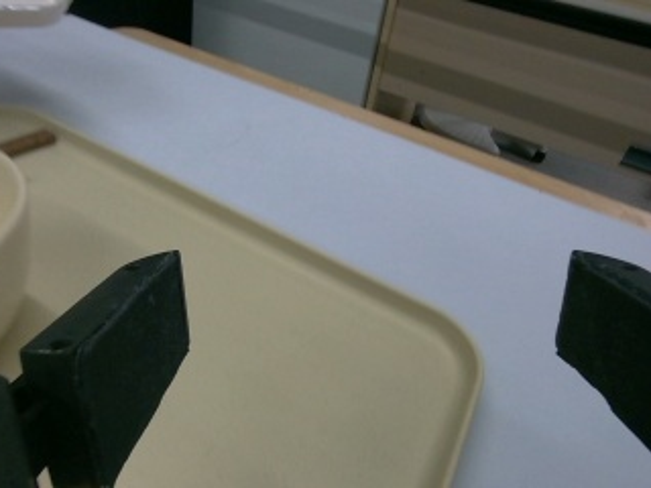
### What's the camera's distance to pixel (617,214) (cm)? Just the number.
42.3

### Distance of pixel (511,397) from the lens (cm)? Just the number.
20.7

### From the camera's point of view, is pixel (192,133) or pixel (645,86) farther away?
pixel (645,86)

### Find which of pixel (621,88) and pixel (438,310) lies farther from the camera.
pixel (621,88)

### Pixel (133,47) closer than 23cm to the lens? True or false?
False.

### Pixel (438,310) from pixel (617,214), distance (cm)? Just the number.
30.6

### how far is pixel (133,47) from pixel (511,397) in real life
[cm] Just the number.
53.5

